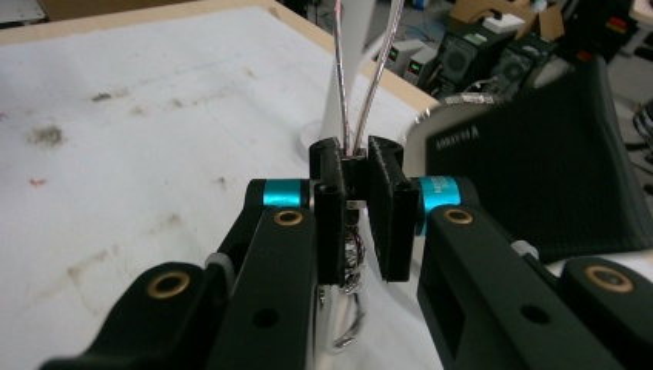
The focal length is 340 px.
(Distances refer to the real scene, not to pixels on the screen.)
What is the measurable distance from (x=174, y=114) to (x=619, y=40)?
2688 mm

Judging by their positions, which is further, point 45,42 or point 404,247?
point 45,42

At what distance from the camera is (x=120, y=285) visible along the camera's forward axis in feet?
0.70

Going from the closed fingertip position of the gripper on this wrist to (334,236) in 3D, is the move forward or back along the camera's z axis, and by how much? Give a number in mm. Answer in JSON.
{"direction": "back", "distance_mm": 21}

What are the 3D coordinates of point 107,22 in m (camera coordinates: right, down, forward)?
(-0.289, -0.214, 0.438)

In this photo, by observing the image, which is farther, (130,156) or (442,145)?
(130,156)

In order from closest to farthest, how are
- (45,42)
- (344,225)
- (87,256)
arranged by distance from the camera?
(344,225)
(87,256)
(45,42)

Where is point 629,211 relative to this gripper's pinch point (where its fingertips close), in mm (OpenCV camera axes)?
(116, 5, 24)

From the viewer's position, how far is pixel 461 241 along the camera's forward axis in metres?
0.07

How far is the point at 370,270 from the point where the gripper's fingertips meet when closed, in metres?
0.15

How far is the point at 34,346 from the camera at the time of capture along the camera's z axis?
18.5 cm

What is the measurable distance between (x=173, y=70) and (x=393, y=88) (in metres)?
0.27

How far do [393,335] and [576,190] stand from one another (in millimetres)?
135

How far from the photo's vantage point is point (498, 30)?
1447 mm

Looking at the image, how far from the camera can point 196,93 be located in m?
0.36

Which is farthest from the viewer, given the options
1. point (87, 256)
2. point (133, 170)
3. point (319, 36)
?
point (319, 36)

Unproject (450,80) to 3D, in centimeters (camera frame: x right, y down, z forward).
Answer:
(54.6, -45.4, 146.6)

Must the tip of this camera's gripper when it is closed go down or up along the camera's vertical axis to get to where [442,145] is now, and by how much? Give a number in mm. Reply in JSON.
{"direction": "up", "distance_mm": 34}

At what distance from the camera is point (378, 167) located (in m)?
0.10

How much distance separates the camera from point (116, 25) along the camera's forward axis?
0.44m

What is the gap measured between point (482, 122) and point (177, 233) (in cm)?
22.4

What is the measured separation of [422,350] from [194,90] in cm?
33.0

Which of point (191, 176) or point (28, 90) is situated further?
point (28, 90)

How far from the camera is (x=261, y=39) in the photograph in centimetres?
47.0

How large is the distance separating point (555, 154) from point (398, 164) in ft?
0.38

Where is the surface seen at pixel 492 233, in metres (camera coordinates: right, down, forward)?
(0.034, 0.010, 0.069)

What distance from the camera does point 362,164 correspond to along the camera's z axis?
0.12 meters
